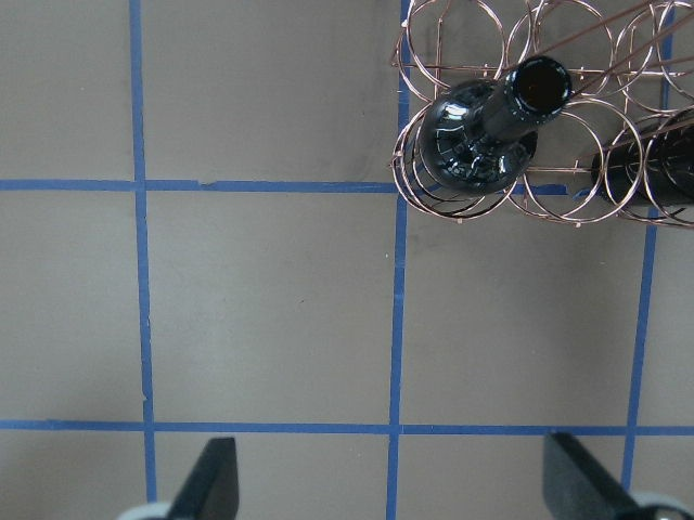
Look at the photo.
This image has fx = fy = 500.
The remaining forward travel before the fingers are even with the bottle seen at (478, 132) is 12.6 centimetres.
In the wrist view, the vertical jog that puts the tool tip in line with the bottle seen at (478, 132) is 11.7 centimetres up.
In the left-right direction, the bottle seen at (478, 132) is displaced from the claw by 5.8 centimetres to the right.
